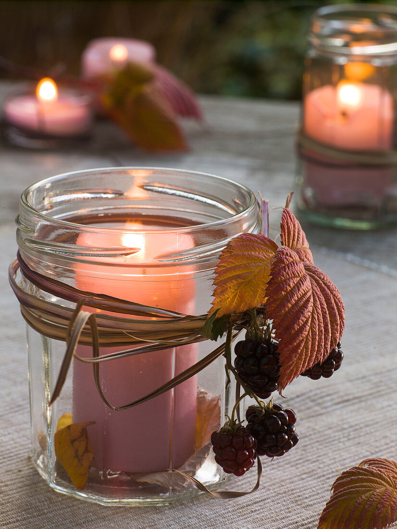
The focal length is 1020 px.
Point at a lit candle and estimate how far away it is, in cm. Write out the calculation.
Location: (142, 372)
Opposite edges: (140, 224), (140, 472)
Apparent size = 472 - 224 = 248 px
Actual size: about 9.3 cm
Depth = focal length * actual size / apparent size = 1020 * 9.3 / 248 = 38.2 cm
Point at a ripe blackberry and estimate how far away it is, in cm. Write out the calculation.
Location: (258, 366)
Opposite edges: (248, 339), (269, 396)
Apparent size = sqrt((269 - 248)^2 + (396 - 339)^2) = 61 px
Actual size: about 2.1 cm
Depth = focal length * actual size / apparent size = 1020 * 2.1 / 61 = 35.1 cm
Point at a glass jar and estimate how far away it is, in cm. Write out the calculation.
Location: (141, 268)
Opposite edges: (127, 503), (132, 168)
Apparent size = sqrt((132 - 127)^2 + (503 - 168)^2) = 335 px
Actual size: about 12.8 cm
Depth = focal length * actual size / apparent size = 1020 * 12.8 / 335 = 39.0 cm
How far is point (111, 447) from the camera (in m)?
0.39
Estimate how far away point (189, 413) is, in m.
0.39
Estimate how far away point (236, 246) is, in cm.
35.9
